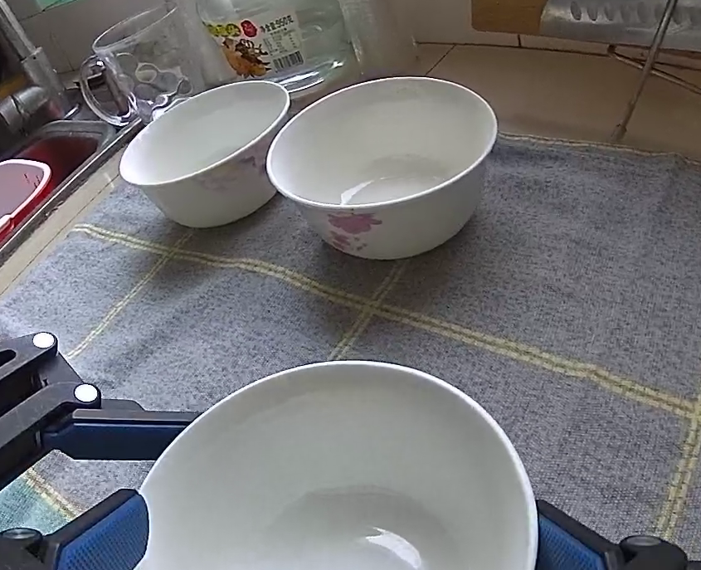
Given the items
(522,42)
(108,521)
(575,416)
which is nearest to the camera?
(108,521)

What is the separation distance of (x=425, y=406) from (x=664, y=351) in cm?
13.4

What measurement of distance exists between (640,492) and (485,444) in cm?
9.5

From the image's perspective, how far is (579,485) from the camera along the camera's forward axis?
0.655 ft

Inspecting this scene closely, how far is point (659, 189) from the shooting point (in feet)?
0.954

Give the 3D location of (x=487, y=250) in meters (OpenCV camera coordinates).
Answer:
(0.066, -0.017, 0.296)

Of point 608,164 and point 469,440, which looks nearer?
point 469,440

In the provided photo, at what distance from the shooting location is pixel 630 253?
0.268 m

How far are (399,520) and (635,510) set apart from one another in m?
0.095

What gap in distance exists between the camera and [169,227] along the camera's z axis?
1.273 feet

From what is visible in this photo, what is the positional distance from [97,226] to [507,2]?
1.025 ft

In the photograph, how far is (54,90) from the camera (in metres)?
0.638

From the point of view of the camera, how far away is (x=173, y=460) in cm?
15.1

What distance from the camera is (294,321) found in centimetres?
29.3

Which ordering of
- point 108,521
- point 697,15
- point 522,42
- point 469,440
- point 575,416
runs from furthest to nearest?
point 522,42 → point 697,15 → point 575,416 → point 469,440 → point 108,521

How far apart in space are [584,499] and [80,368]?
10.02 inches

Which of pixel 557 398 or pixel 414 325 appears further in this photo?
pixel 414 325

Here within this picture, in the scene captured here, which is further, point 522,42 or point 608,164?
point 522,42

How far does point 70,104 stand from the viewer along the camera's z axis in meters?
0.663

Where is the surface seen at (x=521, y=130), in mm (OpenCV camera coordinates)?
(104, -96, 363)

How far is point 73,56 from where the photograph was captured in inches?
30.54

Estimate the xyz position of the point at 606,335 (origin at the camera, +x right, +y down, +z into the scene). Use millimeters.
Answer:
(106, 19, 240)

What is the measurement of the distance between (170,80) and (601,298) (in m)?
0.386
